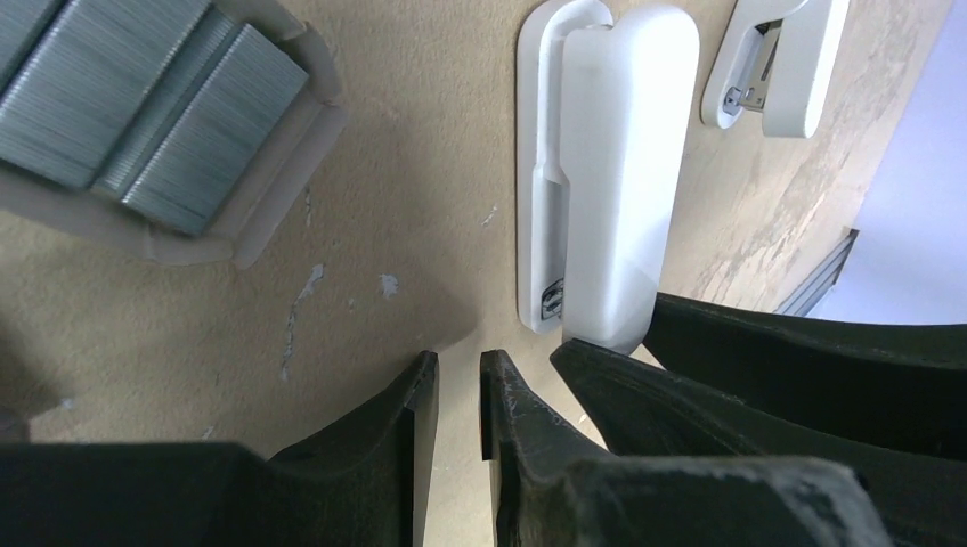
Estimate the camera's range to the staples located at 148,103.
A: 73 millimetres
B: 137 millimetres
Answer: A
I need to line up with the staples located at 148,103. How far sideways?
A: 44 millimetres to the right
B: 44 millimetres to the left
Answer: B
